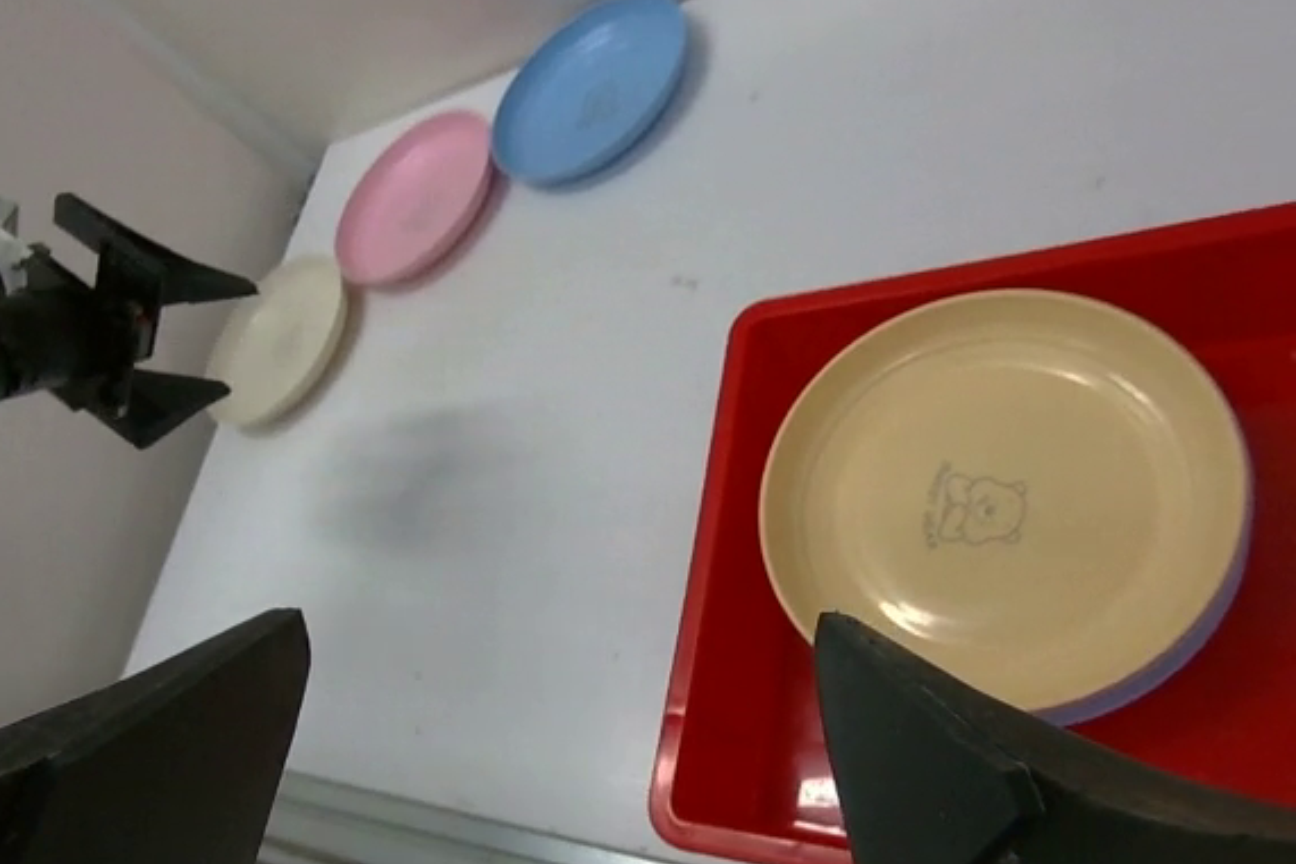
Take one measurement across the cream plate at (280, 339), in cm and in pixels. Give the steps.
Actual size: about 19.3 cm
Edge pixels: (236, 424), (320, 258)
Size in pixels = sqrt((320 - 236)^2 + (424 - 258)^2) = 186 px
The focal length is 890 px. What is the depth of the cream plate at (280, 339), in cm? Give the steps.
Depth = focal length * actual size / size in pixels = 890 * 19.3 / 186 = 92.3 cm
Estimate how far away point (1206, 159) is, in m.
0.46
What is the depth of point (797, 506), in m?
0.46
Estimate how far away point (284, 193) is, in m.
1.05
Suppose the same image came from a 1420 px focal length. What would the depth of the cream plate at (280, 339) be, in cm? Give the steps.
Depth = focal length * actual size / size in pixels = 1420 * 19.3 / 186 = 147.3 cm
